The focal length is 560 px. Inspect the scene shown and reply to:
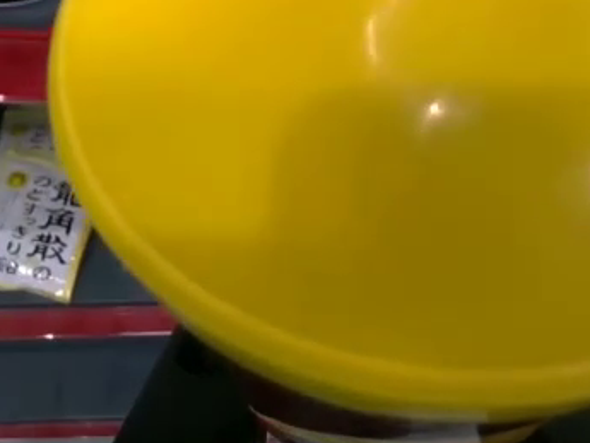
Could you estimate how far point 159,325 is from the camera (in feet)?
2.269

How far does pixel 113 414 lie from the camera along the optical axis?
999mm

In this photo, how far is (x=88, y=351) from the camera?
1039 mm

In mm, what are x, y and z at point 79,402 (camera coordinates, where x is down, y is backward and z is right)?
(319, -1003, -378)

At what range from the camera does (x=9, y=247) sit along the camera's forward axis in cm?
66.6

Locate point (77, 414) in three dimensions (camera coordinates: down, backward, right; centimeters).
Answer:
(33.7, -99.5, -37.8)

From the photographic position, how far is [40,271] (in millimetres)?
661

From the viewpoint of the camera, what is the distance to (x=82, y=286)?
67.4cm

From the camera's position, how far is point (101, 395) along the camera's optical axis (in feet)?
3.311

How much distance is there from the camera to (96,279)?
679 mm

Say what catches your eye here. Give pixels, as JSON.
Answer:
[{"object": "gripped can", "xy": [433, 158]}]
